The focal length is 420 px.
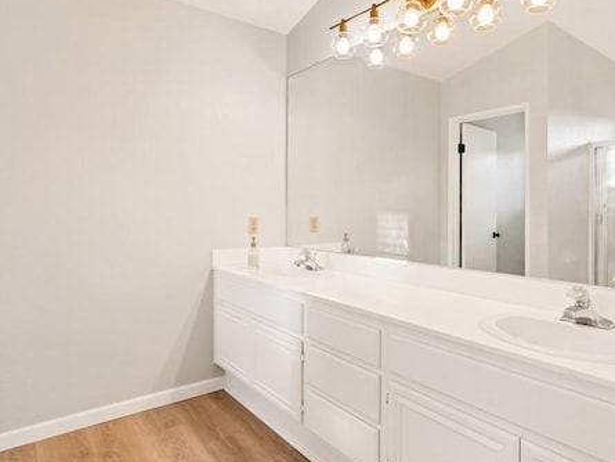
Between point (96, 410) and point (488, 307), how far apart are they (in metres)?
2.13

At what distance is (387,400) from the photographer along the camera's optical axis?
4.82 ft

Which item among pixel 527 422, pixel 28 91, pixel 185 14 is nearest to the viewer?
pixel 527 422

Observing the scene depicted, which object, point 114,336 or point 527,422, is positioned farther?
point 114,336

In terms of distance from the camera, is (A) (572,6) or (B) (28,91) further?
(B) (28,91)

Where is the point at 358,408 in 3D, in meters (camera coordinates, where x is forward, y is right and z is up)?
(1.59, 0.20, -0.67)

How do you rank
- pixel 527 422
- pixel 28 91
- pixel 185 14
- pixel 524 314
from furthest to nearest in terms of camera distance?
pixel 185 14
pixel 28 91
pixel 524 314
pixel 527 422

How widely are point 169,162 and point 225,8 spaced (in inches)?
41.1

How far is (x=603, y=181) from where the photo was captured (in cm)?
137

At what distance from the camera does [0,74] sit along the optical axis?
2097 millimetres

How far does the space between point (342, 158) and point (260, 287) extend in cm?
97

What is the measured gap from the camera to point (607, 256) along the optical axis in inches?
54.0

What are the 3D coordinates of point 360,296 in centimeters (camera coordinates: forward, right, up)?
(181, 23, -28)

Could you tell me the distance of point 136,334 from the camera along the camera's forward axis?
98.9 inches

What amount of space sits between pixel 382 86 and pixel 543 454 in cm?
188

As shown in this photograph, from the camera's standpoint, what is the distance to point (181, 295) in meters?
2.65

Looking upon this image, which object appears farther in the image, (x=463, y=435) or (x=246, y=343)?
(x=246, y=343)

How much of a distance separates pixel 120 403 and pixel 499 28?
2.69m

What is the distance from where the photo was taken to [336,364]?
1.71m

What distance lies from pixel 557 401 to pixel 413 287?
1.05 m

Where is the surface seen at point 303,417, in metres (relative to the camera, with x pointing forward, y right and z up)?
(1.90, -0.01, -0.83)

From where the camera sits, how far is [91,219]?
2.35 meters

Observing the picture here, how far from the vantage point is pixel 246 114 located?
9.35ft
